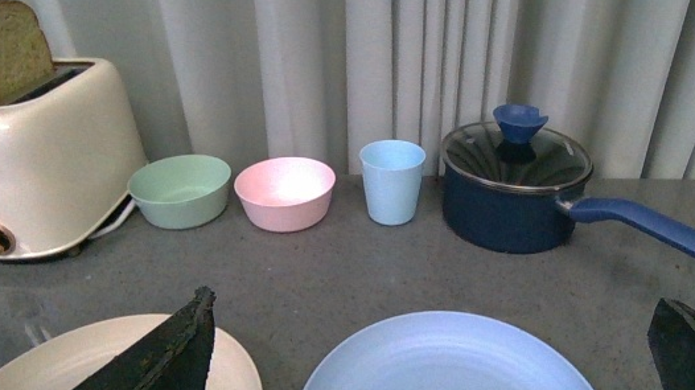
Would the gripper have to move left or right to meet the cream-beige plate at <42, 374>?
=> I'd say left.
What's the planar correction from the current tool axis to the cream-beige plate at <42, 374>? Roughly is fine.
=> Go 11 inches to the left and 10 inches down.
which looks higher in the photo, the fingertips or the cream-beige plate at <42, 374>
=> The fingertips are higher in the photo.
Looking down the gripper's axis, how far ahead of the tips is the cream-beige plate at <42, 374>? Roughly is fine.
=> Something like 8 inches.
